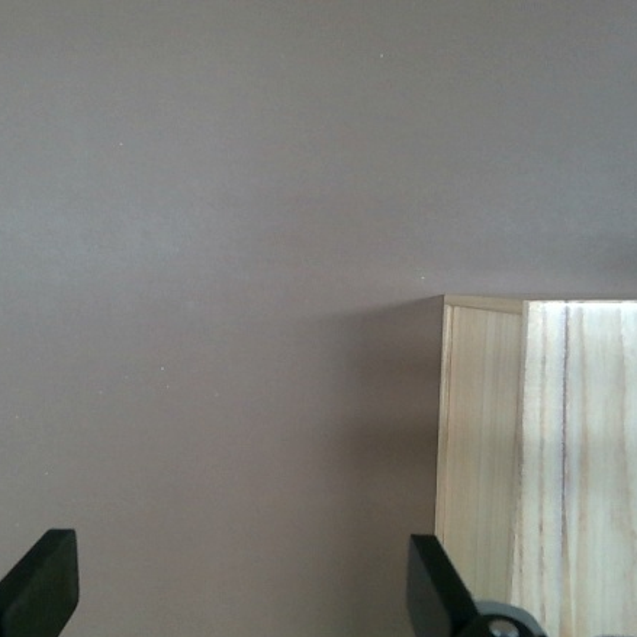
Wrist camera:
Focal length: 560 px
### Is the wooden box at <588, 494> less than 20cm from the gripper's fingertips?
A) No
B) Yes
A) No

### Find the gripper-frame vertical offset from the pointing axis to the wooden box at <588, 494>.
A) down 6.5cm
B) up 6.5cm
A) down 6.5cm

